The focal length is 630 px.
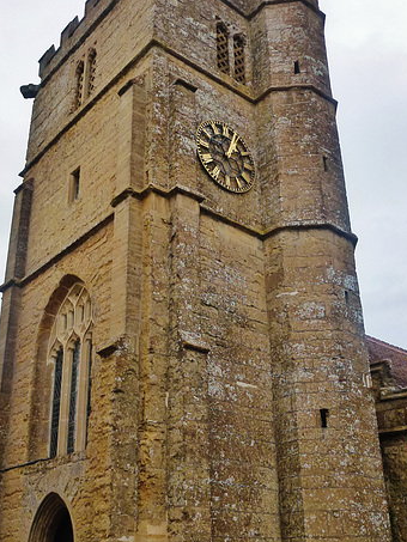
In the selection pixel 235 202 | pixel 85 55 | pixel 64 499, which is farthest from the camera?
pixel 85 55

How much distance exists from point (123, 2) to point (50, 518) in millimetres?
12675

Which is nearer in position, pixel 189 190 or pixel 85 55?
pixel 189 190

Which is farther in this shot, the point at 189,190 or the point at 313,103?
the point at 313,103

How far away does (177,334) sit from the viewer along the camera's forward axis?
37.2ft

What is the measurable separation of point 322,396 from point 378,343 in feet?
22.3

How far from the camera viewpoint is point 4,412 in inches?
592

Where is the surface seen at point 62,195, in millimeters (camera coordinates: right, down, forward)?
(-3640, -1950, 16335)

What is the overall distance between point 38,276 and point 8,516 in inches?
228

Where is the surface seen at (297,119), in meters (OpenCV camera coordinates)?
(2.23, -3.61, 15.37)

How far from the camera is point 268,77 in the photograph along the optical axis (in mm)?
16167

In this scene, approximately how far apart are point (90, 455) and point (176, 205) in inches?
198

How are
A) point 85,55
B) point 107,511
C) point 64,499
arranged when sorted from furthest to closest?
point 85,55
point 64,499
point 107,511

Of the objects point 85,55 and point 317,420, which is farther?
point 85,55

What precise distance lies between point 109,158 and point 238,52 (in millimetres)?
4950

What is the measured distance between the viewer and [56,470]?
12.5m

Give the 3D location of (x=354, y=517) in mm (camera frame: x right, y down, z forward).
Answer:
(2682, 4372, 11227)

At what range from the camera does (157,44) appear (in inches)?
572

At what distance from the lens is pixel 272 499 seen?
38.5 ft

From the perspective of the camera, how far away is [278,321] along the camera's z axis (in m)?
13.3

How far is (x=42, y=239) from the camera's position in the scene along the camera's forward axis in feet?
54.2

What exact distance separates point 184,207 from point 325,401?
4654mm

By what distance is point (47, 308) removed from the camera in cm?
1517
